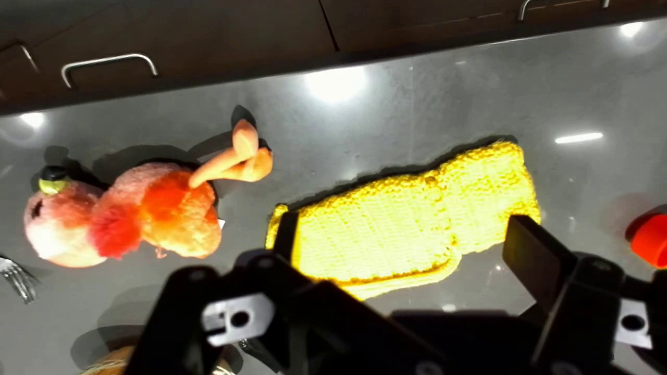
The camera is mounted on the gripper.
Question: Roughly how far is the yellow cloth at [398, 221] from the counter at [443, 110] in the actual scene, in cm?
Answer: 12.6

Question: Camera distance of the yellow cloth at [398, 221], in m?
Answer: 0.417

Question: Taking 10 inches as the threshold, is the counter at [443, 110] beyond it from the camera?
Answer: yes

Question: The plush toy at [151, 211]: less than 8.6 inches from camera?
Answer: no

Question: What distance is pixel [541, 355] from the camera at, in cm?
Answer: 7.3

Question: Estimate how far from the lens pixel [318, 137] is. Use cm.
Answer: 37.8

